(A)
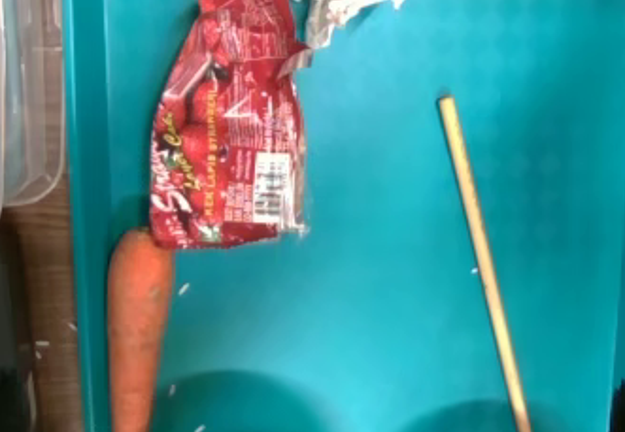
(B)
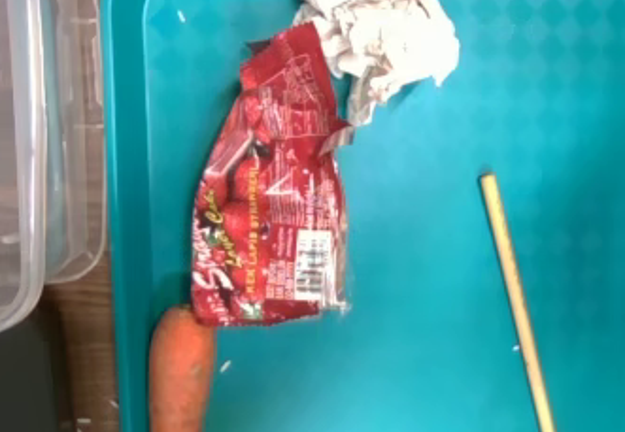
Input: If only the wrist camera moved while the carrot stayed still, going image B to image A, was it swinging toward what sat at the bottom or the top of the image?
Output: The bottom
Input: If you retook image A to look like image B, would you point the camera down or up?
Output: Up
